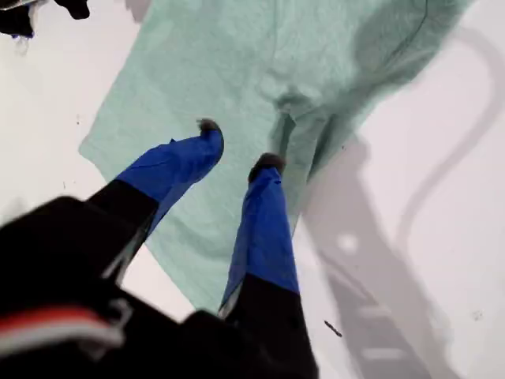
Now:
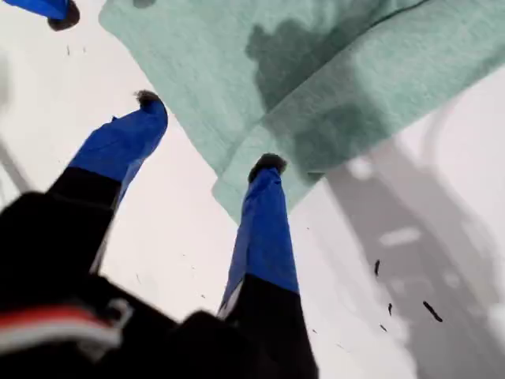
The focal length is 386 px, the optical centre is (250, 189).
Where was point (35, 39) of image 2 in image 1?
[48, 178]
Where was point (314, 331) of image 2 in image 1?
hidden
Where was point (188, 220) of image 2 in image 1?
[153, 294]
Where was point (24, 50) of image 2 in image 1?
[41, 187]
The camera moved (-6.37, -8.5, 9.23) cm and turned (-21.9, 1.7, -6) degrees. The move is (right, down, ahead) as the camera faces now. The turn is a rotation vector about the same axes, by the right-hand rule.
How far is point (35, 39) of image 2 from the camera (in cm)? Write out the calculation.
In image 1: (48, 178)
Lens distortion: small
Corrected for the turn = (48, 178) rotated by (21.9, -1.7, 6) degrees = (22, -6)
Parallax in y = -6 − 39 = -45 px
Pixels from centre = -6 − 189 = -195 px
Depth = (focal length × move down − pixels from centre × move ahead) ÷ parallax = (386 × (-8.5) − (-195) × 9.23) ÷ (-45) = (-3281 − (-1799.85)) ÷ (-45) = -1481.15 ÷ (-45) = 32.9 cm
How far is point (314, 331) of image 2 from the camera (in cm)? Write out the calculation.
In image 1: hidden, so can't triangulate
Depth by eye ≈ 29.2 cm
